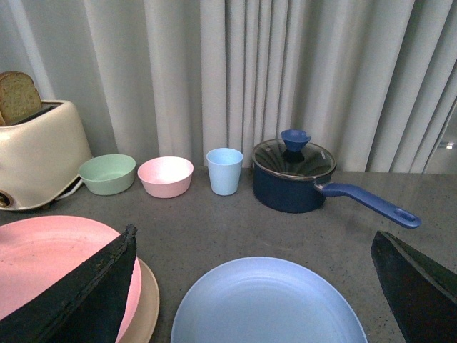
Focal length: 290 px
[request] Would swinging the camera left bring the long handle closer to the middle of the image?
[reply] no
[request] If this photo were mirrored side-to-side, on which side of centre would the long handle be: left or right?
[reply] left
[request] Would tapping the pink plate at (41,248) from the left move it closer to the middle of the image?
[reply] yes
